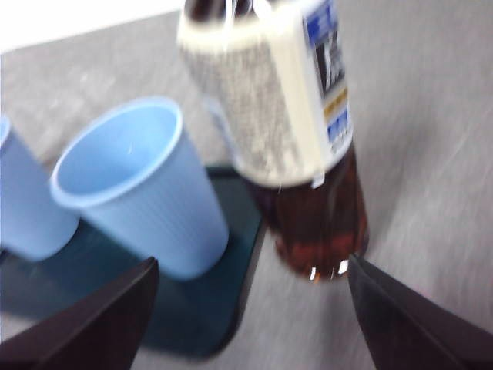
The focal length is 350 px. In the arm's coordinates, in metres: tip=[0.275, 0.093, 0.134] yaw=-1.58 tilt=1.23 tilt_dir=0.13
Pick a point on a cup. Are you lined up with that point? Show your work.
Cup: pixel (127, 166)
Spot straight below the gripper: below the picture
Gap right in the picture ≈ -0.105 m
Gap up in the picture ≈ 0.124 m
Picture right, in the arm's axes = (cos(yaw), sin(yaw)) = (cos(-1.58), sin(-1.58)) = (-0.009, -1.000)
Picture up, in the arm's axes = (-sin(yaw), cos(yaw)) = (1.000, -0.009)
Move = gap right × picture right + gap up × picture up = -0.105 × (-0.009, -1.000) + 0.124 × (1.000, -0.009) = (0.125, 0.104) m
Goal = tip + move = (0.275, 0.093) + (0.125, 0.104) = (0.400, 0.197) m
Length of the move = √(0.125² + 0.104²) = 0.163 m
Lined up (within 0.02 m)? 0.163 ≥ 0.02, so no
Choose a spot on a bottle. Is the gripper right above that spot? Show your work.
Bottle: pixel (263, 59)
Spot straight below the gripper: below the picture
Gap right in the picture ≈ 0.023 m
Gap up in the picture ≈ 0.038 m
Picture right, in the arm's axes = (cos(yaw), sin(yaw)) = (cos(-1.58), sin(-1.58)) = (-0.009, -1.000)
Picture up, in the arm's axes = (-sin(yaw), cos(yaw)) = (1.000, -0.009)
Move = gap right × picture right + gap up × picture up = 0.023 × (-0.009, -1.000) + 0.038 × (1.000, -0.009) = (0.038, -0.023) m
Goal = tip + move = (0.275, 0.093) + (0.038, -0.023) = (0.313, 0.070) m
Length of the move = √(0.038² + (-0.023)²) = 0.044 m
Lined up (within 0.02 m)? 0.044 ≥ 0.02, so no
